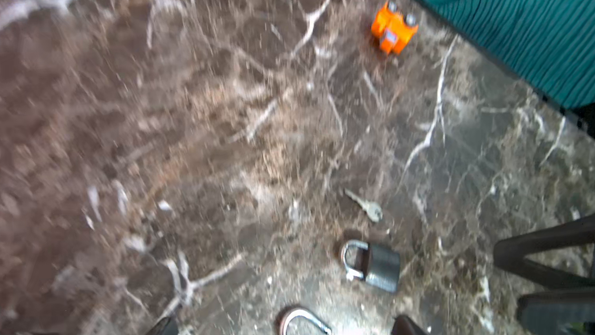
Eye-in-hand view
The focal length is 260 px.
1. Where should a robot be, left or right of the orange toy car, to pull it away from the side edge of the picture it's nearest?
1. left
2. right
1.
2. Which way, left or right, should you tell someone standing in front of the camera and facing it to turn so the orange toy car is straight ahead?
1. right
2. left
2.
